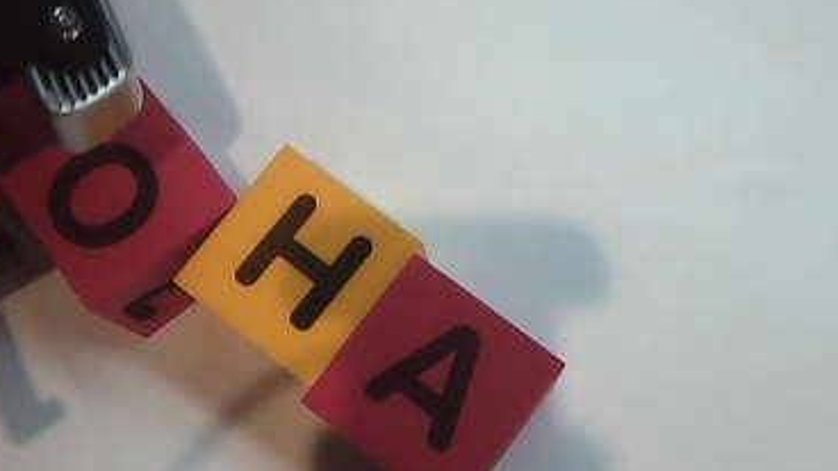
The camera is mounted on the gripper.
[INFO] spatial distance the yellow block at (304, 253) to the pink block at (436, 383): 5.1 centimeters
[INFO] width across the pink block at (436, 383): 4.9 centimeters
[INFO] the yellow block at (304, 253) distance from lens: 28.4 centimeters
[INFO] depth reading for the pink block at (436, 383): 27.2 centimeters
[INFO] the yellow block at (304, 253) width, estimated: 4.8 centimeters
